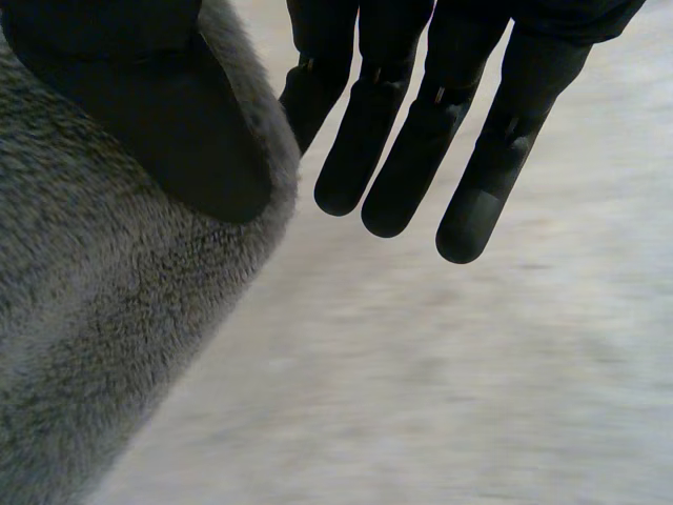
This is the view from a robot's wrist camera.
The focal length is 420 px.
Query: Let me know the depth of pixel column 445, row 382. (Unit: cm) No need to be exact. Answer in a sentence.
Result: From the lens, pixel column 445, row 382 is about 43 cm away.
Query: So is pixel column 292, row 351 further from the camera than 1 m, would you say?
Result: nope
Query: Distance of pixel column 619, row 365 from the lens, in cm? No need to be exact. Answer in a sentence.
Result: Seen from the camera, pixel column 619, row 365 lies at a depth of 42 cm.
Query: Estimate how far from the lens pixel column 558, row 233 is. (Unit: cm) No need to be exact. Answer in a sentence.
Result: From the viewpoint of this photo, pixel column 558, row 233 is 45 cm away.
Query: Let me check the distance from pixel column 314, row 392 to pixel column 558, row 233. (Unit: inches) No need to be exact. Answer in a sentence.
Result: The vector from pixel column 314, row 392 to pixel column 558, row 233 has a length of 12 in.
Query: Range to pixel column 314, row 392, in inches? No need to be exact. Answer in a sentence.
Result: Pixel column 314, row 392 is at a depth of 17 in.
